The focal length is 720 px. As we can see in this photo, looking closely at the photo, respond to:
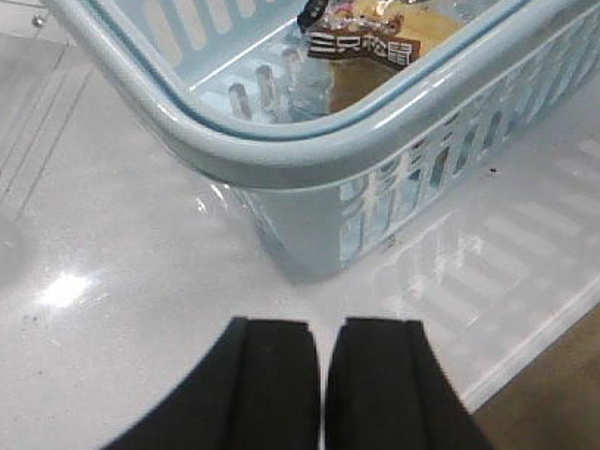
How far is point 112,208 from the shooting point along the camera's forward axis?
1.450ft

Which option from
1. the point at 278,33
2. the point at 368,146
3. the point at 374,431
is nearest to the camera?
the point at 374,431

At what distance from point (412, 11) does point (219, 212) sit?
0.161 metres

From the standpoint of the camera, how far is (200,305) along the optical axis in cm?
40.8

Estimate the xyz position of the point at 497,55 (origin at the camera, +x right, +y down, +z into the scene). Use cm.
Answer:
(6.6, -5.7, 23.8)

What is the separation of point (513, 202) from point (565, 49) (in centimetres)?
10.1

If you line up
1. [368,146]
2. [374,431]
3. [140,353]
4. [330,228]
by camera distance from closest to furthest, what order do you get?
[374,431]
[368,146]
[330,228]
[140,353]

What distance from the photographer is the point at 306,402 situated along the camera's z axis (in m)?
0.092

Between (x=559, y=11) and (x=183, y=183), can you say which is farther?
(x=183, y=183)

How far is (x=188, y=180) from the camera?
0.445 metres

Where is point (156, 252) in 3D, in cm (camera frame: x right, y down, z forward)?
(-8.4, 1.6, 42.6)

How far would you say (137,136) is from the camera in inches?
18.24

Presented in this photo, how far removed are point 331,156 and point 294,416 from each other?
14.7 centimetres

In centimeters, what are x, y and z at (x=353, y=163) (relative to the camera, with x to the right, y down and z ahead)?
(1.7, -2.0, 23.2)

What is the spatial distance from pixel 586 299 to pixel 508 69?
0.610 ft

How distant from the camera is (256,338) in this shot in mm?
108

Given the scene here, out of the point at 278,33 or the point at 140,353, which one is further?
the point at 278,33

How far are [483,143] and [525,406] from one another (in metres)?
0.861

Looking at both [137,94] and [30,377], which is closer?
[137,94]

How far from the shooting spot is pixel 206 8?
1.423 feet

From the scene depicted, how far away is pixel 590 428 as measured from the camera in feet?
3.622

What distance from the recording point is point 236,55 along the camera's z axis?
47.1 centimetres

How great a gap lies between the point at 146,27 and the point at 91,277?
0.147 meters
